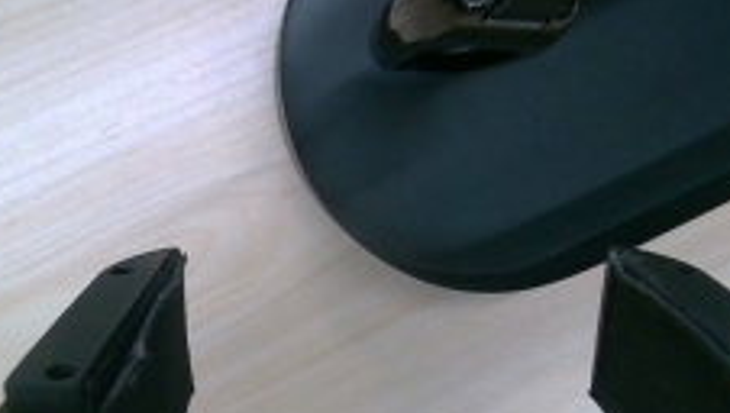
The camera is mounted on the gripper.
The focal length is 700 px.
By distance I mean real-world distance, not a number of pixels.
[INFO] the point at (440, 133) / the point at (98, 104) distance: 124 millimeters.
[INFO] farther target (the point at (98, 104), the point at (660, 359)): The point at (98, 104).
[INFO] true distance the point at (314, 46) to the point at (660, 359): 193 millimeters.
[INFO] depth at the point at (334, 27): 256 millimeters.
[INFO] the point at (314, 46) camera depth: 255 millimeters.
